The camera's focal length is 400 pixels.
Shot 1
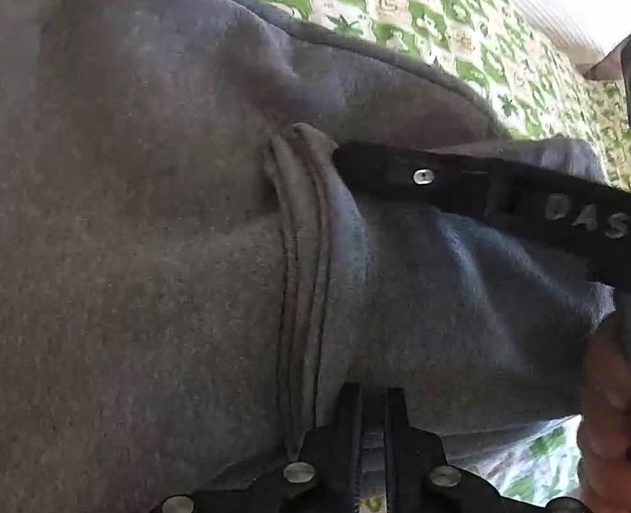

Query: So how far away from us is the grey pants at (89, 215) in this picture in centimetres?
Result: 9.7 cm
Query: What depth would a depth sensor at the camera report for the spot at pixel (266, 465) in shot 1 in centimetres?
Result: 10.2 cm
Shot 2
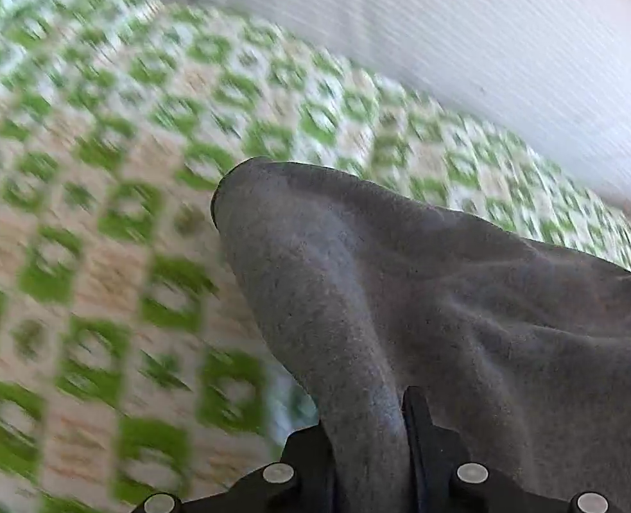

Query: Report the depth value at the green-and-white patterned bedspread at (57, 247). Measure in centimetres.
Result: 19.2 cm
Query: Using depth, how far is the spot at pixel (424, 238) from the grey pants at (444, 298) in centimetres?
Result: 3.4 cm
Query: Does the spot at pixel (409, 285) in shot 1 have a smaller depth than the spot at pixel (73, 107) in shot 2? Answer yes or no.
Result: yes
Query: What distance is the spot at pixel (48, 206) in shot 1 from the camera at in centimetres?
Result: 9.1 cm
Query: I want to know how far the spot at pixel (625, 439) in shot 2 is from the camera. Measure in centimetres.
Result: 12.3 cm
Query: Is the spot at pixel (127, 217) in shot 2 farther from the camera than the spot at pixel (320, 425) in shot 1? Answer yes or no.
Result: yes
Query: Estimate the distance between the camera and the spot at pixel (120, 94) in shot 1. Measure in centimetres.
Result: 10.7 cm
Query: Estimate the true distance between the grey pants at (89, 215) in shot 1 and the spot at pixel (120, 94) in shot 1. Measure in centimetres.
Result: 4.1 cm
